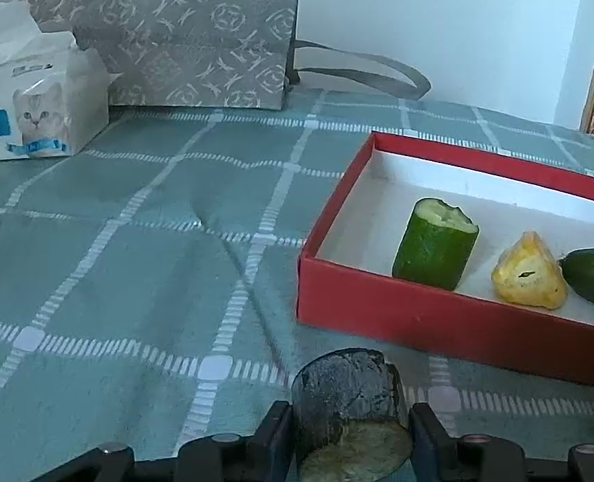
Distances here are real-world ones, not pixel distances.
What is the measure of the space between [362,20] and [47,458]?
0.721 m

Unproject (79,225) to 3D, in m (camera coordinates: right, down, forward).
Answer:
(-0.130, -0.012, 0.289)

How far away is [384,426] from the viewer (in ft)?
0.410

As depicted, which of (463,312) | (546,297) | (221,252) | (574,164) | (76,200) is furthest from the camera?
(574,164)

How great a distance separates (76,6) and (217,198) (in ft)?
0.952

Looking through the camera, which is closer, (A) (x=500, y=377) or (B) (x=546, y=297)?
(A) (x=500, y=377)

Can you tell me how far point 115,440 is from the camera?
0.533 feet

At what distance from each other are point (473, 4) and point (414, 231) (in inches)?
23.82

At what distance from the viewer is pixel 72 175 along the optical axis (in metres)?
0.352

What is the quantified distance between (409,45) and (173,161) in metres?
0.495

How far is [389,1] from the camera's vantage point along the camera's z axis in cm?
70.3

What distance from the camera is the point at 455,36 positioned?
714 millimetres

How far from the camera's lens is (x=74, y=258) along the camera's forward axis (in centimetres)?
25.9

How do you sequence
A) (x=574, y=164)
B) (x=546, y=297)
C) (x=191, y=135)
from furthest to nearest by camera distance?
1. (x=574, y=164)
2. (x=191, y=135)
3. (x=546, y=297)

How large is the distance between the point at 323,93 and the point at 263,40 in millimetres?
124

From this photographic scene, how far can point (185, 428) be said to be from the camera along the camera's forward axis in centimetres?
17.0

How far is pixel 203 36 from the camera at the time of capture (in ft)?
1.531

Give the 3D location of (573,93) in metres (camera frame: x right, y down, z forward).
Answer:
(0.413, -0.236, 0.686)

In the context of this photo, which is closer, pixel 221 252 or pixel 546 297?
pixel 546 297

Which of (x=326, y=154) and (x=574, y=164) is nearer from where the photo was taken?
(x=326, y=154)

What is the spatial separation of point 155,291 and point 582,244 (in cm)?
26.7

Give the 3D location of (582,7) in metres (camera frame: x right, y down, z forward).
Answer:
(0.422, -0.372, 0.646)

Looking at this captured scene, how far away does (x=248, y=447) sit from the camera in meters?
0.102
